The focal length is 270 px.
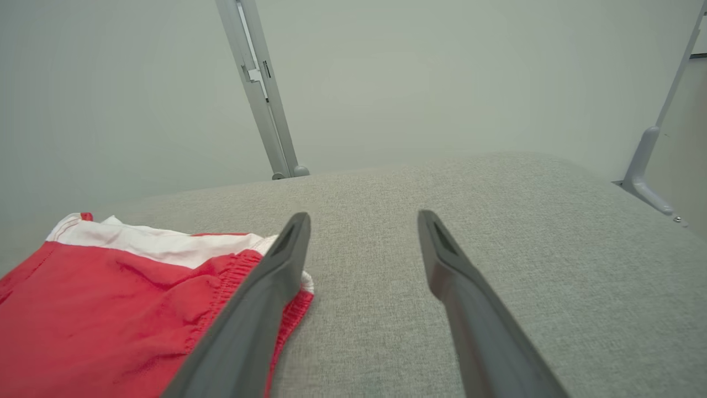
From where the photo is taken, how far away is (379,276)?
0.216m

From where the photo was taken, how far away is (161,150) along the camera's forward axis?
0.694m

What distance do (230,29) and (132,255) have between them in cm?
51.6

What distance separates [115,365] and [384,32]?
2.138ft

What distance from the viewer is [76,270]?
0.248 metres

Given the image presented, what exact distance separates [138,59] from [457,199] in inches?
28.36

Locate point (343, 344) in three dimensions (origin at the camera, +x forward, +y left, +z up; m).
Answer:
(0.175, 0.006, -0.094)

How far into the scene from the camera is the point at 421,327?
0.578ft

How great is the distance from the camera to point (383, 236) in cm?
25.4

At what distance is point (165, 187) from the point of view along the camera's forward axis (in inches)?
29.55

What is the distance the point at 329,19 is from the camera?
561 mm

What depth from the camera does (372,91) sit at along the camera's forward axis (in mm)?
638

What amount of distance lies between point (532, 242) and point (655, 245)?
3.90 inches

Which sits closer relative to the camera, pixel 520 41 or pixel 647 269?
pixel 647 269

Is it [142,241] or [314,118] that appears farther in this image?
[314,118]

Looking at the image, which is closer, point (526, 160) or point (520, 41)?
point (526, 160)

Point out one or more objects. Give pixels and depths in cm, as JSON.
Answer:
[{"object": "garment", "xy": [110, 309], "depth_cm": 20.9}]

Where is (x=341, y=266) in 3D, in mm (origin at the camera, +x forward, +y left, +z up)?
(229, 9, -57)
